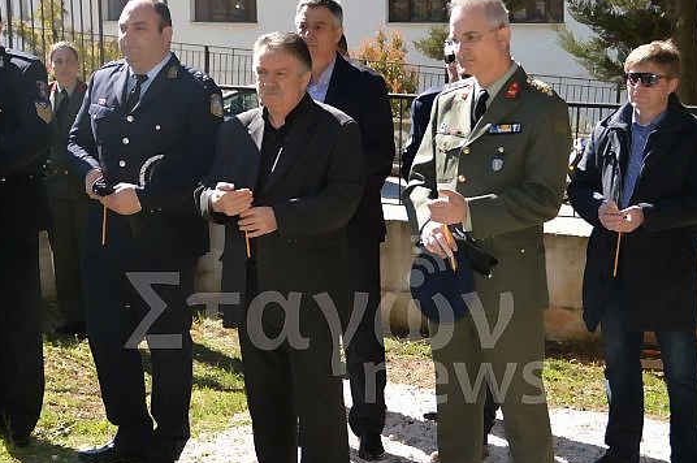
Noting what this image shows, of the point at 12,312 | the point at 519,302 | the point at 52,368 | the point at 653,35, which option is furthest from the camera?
the point at 653,35

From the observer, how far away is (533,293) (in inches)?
163

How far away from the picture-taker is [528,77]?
166 inches

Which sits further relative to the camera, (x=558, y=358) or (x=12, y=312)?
(x=558, y=358)

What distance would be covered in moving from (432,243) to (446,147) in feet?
1.33

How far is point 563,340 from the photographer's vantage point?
306 inches

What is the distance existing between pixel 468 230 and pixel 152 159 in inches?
58.3

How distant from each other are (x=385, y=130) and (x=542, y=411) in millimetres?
1585

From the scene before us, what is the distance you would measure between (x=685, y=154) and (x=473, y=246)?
1271 mm

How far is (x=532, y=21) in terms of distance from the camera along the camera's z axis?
927 inches

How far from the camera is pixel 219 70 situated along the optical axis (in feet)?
81.2

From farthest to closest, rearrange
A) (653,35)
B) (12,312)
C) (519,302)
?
(653,35) > (12,312) > (519,302)

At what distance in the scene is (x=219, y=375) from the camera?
694 centimetres

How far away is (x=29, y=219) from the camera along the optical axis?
5.31m

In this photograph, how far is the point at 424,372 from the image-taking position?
7224 mm

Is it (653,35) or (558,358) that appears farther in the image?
(653,35)

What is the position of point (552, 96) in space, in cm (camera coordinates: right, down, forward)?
(74, -49, 413)

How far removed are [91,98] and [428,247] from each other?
1818 mm

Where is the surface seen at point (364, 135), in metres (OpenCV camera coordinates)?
(0.07, -0.43, 5.15)

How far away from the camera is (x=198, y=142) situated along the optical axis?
481 cm

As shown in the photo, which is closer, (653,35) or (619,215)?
(619,215)

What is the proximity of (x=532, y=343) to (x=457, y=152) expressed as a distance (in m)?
0.76

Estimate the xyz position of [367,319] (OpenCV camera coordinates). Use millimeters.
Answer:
(89, 415, 5390)
